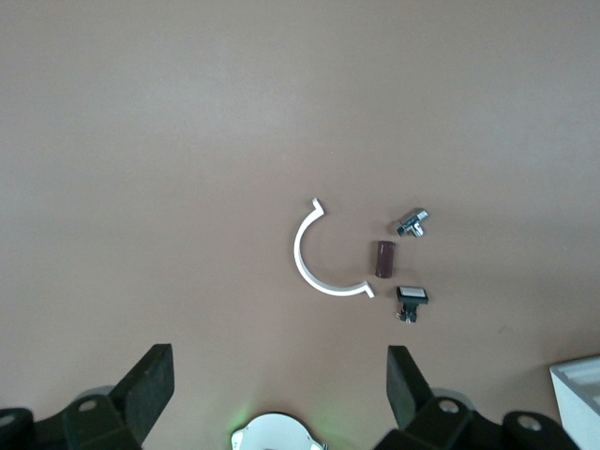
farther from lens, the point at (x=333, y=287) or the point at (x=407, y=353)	the point at (x=333, y=287)
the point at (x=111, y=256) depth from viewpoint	69.6 centimetres
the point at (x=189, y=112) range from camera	62.4 centimetres
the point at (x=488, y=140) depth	58.8 centimetres
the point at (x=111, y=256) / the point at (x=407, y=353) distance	68.7 centimetres
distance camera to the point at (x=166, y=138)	63.7 centimetres
